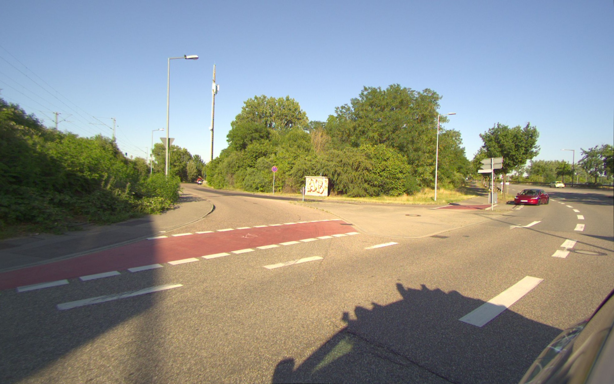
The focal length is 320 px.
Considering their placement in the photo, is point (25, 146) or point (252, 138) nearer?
point (25, 146)

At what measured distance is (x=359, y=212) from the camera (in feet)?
55.4

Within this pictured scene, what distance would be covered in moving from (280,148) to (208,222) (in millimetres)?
34041

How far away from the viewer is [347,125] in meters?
49.3

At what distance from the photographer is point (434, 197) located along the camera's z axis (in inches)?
1331

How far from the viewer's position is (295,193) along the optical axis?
34910 millimetres

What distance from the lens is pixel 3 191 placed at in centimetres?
850

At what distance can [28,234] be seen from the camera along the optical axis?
7.73 m

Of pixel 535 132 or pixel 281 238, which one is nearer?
pixel 281 238

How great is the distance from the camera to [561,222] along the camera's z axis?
45.3 ft

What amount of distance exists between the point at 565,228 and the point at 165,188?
17835 mm

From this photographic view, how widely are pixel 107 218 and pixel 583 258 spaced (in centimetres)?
1282

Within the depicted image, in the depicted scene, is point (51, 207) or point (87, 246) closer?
point (87, 246)

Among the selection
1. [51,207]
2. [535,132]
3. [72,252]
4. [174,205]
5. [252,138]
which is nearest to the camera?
[72,252]

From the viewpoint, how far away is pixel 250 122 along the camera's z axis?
49042 millimetres

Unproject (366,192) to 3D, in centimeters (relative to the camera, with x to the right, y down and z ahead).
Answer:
(676, 42, 3348)

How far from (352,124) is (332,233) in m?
39.1

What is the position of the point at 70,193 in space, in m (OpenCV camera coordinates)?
(-7.59, 0.17, 10.36)

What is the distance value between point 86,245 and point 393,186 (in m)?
30.9

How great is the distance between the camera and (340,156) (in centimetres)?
3355

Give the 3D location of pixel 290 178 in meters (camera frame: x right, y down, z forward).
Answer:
(-1.40, -1.10, 37.28)

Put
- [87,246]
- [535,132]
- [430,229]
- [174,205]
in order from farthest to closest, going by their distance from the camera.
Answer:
1. [535,132]
2. [174,205]
3. [430,229]
4. [87,246]

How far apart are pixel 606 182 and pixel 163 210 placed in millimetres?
91530
